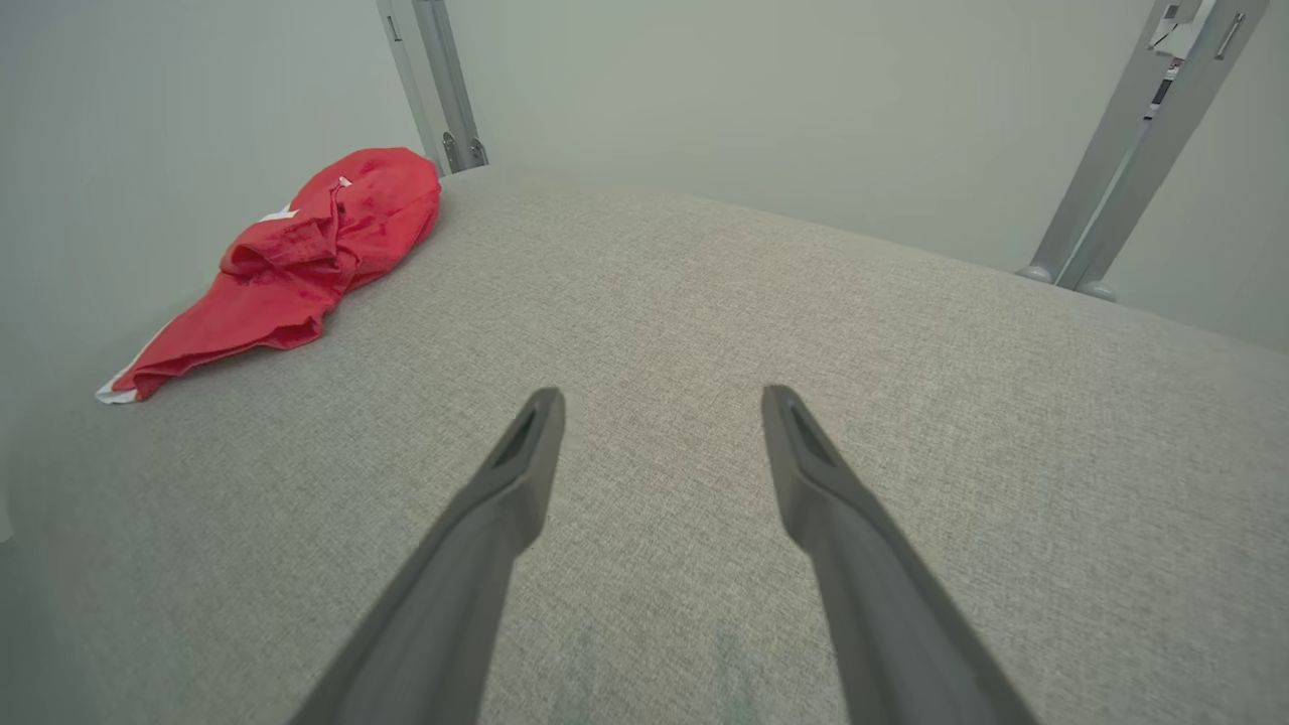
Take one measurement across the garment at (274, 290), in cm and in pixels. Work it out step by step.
Actual size ≈ 7.9 cm
Edge pixels: (231, 243), (317, 337)
Apparent size = √((317 - 231)² + (337 - 243)²) = 127 px
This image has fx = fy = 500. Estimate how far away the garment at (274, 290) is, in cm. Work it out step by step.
Distance from the camera = focal length × actual size / apparent size = 500 × 7.9 / 127 = 31.1 cm
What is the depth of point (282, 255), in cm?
30.4
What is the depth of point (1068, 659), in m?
0.155
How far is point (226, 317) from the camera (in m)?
0.303
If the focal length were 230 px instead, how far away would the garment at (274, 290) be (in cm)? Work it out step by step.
Distance from the camera = focal length × actual size / apparent size = 230 × 7.9 / 127 = 14.3 cm
